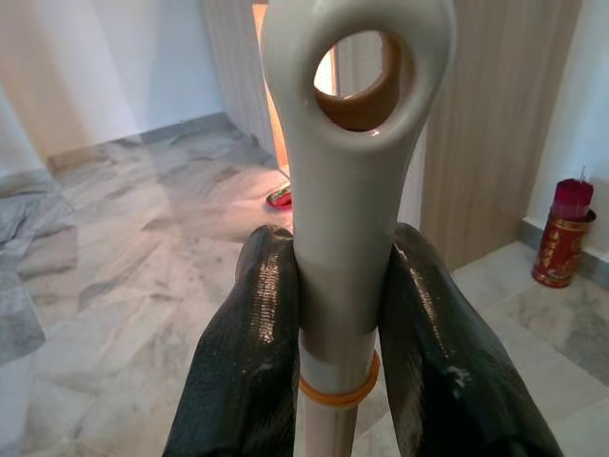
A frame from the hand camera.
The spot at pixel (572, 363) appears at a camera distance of 34.9 inches.
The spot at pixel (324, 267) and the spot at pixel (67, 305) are 55.2 inches apart.
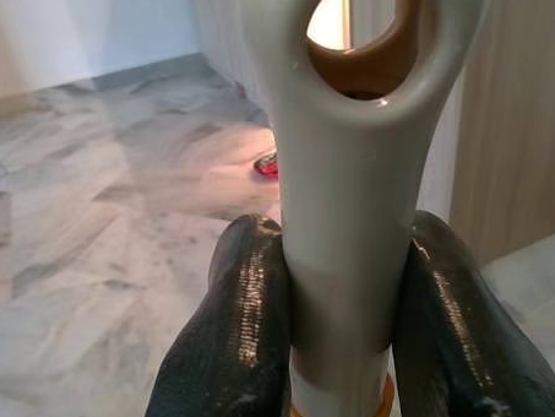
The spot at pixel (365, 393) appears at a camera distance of 3.8 inches.
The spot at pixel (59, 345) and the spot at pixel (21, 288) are 10.2 inches apart.
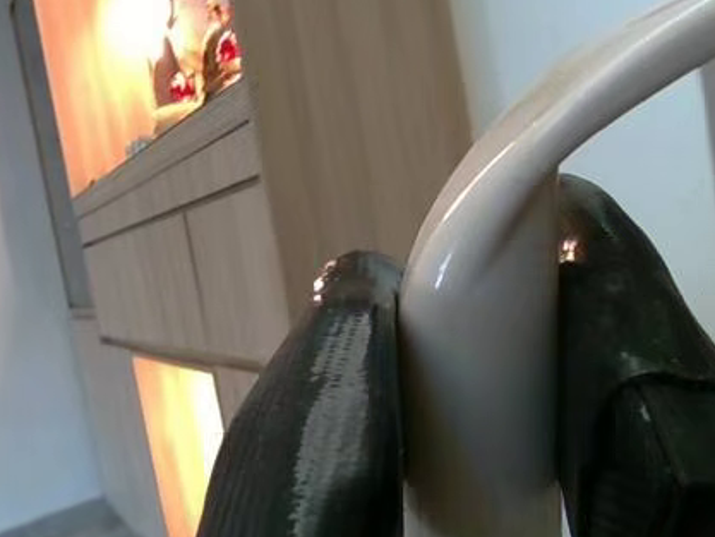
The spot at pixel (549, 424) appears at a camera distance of 3.0 inches.
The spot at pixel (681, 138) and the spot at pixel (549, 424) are 38.1 inches apart.
